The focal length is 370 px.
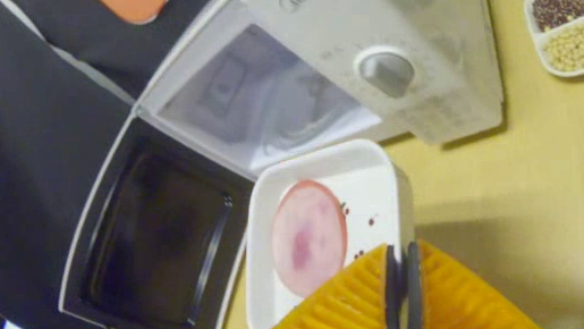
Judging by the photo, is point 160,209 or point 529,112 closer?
point 529,112

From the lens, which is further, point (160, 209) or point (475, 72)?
point (160, 209)

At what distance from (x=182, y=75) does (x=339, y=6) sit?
230 mm

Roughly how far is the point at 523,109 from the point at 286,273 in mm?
259

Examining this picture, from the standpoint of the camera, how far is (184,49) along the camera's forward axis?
335mm

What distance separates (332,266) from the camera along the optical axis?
0.213m

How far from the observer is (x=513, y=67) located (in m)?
0.302

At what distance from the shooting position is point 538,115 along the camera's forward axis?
0.846ft

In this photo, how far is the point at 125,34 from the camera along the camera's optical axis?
80.9cm

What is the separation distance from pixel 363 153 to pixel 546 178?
15.9 centimetres

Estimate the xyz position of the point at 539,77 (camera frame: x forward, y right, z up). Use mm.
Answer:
(270, 228, 87)

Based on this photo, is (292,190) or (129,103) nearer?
(292,190)

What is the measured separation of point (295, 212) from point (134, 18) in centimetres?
78.3

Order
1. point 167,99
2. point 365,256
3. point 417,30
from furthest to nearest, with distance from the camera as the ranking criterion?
1. point 167,99
2. point 417,30
3. point 365,256

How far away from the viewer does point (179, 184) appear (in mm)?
517

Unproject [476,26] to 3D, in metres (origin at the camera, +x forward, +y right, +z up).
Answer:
(0.283, 0.170, 0.146)

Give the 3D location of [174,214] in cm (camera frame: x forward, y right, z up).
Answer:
(52.1, -18.0, -8.9)

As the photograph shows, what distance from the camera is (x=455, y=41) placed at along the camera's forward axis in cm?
24.1

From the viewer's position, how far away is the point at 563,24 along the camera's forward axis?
24.5 cm

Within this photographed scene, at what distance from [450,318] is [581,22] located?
326mm

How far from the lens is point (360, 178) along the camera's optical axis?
21.3 centimetres

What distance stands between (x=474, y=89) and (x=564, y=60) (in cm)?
10.2

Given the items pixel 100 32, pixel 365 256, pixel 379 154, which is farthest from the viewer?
pixel 100 32
